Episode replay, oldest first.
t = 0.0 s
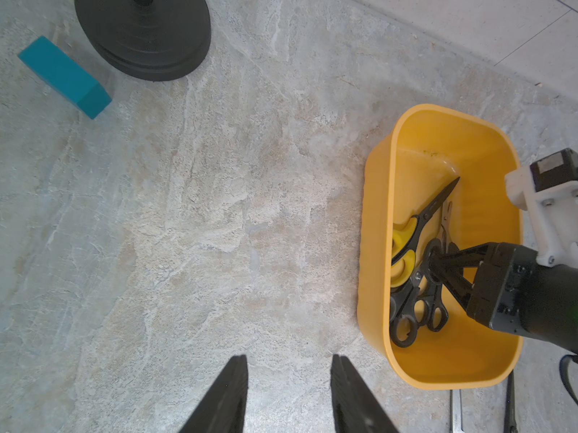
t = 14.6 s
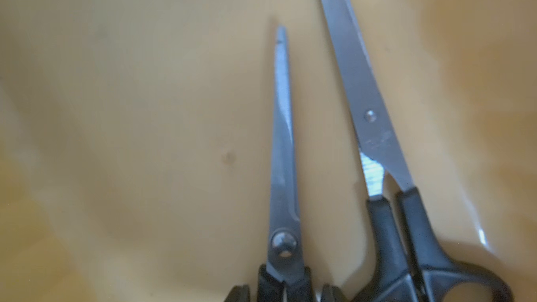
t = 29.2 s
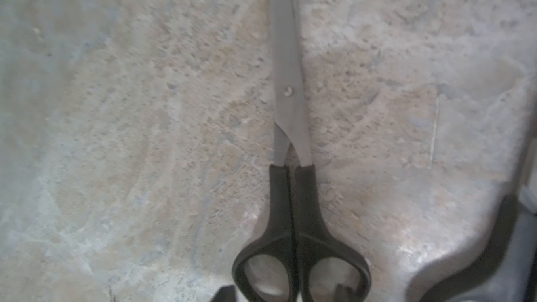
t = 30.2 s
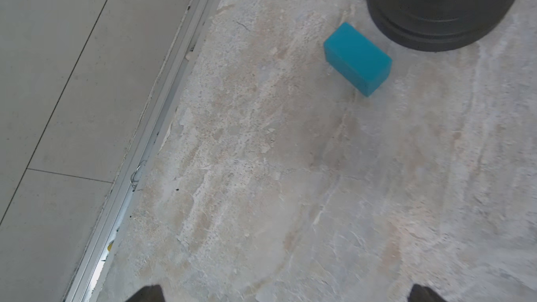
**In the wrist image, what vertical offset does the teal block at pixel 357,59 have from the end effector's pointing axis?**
Jog 5.0 cm up.

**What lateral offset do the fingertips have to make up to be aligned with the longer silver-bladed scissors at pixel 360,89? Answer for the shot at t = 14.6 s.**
Should be 2.1 cm right.

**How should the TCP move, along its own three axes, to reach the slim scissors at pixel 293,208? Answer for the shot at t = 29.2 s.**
About 0.2 cm right, 2.4 cm up and 1.4 cm forward.

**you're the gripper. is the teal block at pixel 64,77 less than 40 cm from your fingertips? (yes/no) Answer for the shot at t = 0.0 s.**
yes

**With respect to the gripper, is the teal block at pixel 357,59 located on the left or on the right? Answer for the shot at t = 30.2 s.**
Confirmed: right.

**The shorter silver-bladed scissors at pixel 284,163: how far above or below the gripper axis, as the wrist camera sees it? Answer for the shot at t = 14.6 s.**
Move 4.4 cm up.

